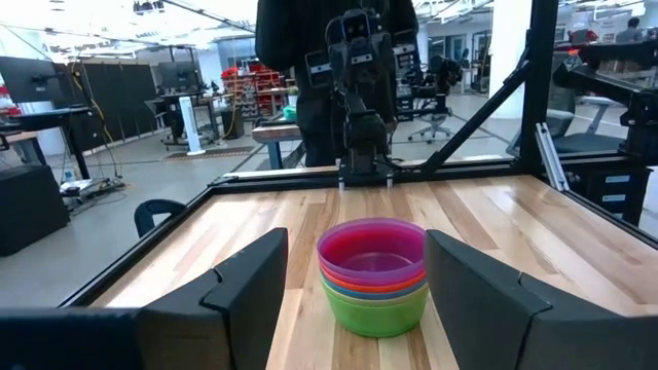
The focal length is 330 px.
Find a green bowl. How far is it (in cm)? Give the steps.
Pixel: (382, 322)
Endpoints: (333, 312), (422, 312)
Size in pixels = 422 - 333 = 89 px
True size: about 8.8 cm
Distance = focal length * true size / size in pixels = 330 * 8.8 / 89 = 32.6 cm
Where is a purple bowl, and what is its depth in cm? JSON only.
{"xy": [368, 248], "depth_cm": 39.4}
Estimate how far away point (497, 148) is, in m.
3.819
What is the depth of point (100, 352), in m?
0.036
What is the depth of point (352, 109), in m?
0.730
